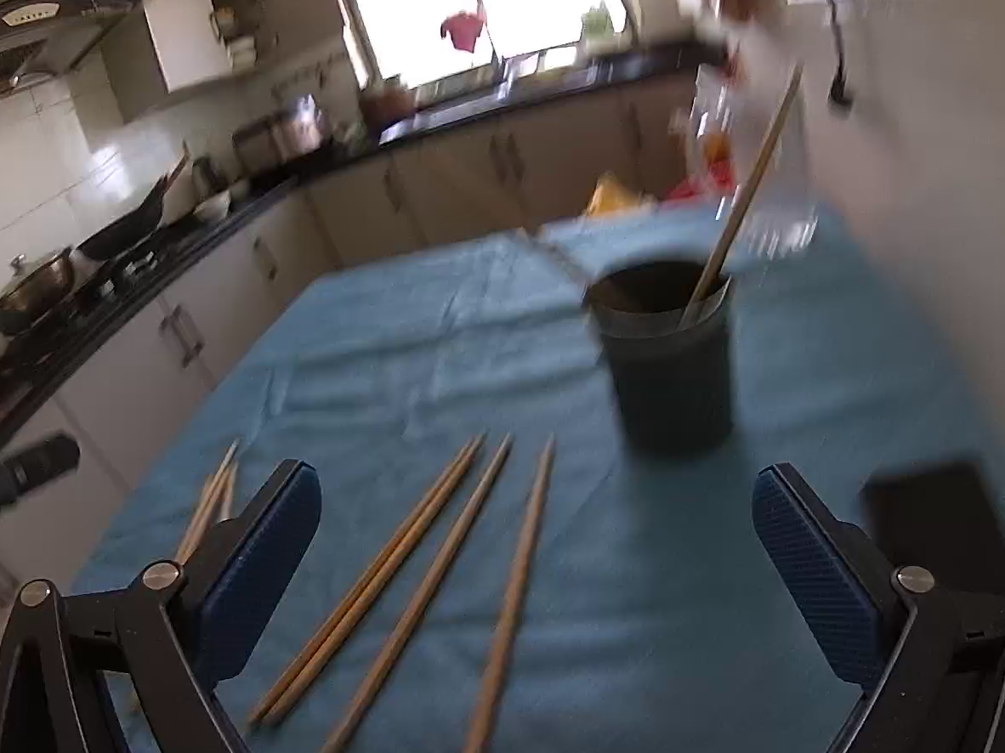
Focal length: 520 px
**Would the NumPy slice img[:, img.shape[1] // 2:] include the dark round cup?**
yes

**Suppose you trimmed away the right half of the picture. Would most of the dark round cup remain?**
no

